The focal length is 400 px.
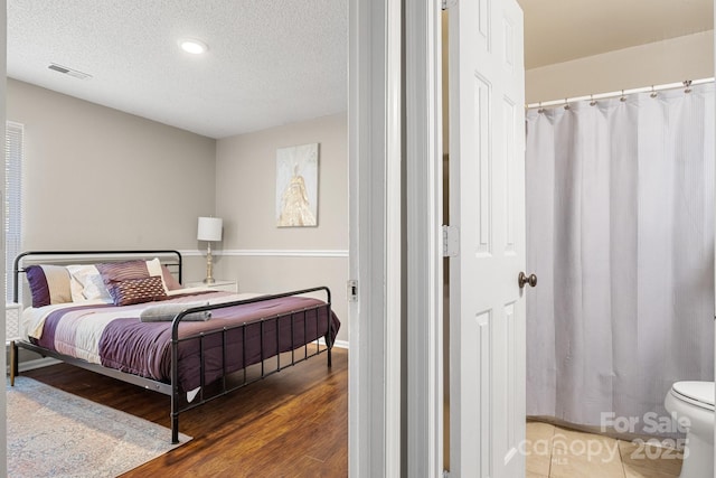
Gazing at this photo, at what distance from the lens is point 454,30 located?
1286mm

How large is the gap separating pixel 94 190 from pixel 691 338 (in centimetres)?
486

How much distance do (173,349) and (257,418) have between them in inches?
29.8

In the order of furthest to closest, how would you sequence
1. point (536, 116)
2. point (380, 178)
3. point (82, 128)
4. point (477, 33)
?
1. point (82, 128)
2. point (536, 116)
3. point (477, 33)
4. point (380, 178)

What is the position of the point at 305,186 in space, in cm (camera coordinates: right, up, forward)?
(-60, 61, 460)

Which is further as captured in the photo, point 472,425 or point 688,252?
point 688,252

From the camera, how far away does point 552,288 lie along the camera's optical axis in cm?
242

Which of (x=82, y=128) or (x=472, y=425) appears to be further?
(x=82, y=128)

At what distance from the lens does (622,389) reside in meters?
2.23

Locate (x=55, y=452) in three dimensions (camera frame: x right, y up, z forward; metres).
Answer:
(-1.61, -1.14, 2.12)

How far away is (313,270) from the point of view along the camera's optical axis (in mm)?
4566

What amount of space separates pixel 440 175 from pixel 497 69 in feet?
2.06

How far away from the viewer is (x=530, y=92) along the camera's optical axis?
2816mm

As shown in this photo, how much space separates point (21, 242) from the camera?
3441mm

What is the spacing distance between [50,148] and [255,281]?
8.03 feet

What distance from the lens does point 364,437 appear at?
3.76ft

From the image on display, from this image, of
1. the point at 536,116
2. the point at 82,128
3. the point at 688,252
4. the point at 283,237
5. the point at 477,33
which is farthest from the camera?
the point at 283,237

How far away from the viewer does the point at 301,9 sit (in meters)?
2.40

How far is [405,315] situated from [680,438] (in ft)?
6.36

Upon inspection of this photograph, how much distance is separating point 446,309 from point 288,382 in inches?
88.9

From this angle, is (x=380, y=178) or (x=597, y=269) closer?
(x=380, y=178)

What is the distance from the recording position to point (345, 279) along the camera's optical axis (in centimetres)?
431

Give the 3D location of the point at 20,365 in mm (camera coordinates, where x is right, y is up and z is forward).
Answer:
(-2896, -1085, 3424)
